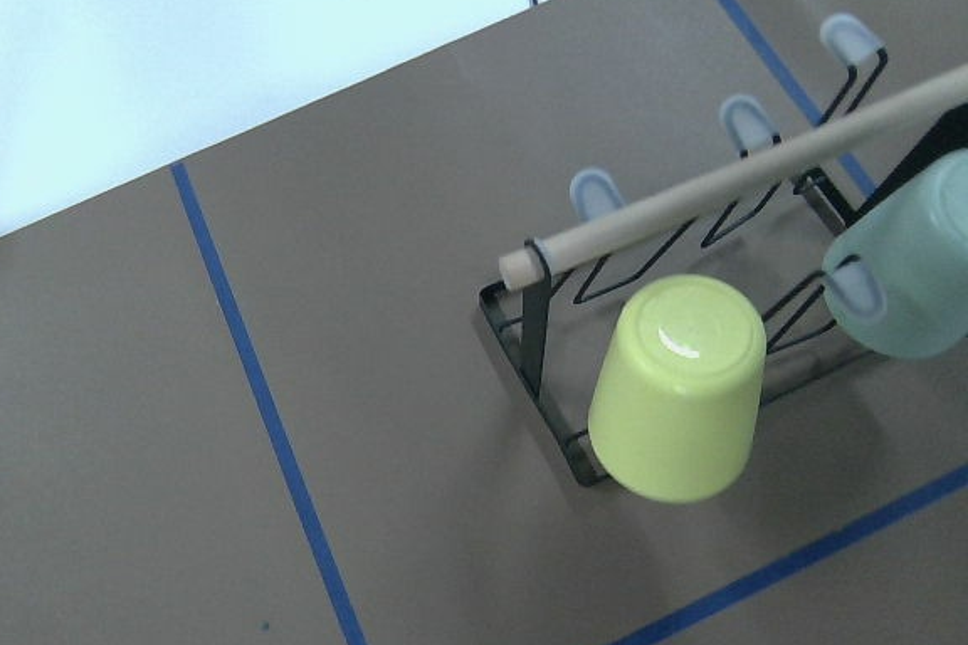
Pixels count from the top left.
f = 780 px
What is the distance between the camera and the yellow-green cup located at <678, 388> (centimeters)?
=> 30.5 centimeters.
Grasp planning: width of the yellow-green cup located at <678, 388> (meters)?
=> 0.066 meters.
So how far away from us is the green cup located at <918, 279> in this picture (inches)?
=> 13.4 inches.
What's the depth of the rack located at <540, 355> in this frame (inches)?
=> 16.4 inches.
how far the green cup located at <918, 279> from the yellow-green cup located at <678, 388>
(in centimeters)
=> 13.0 centimeters.
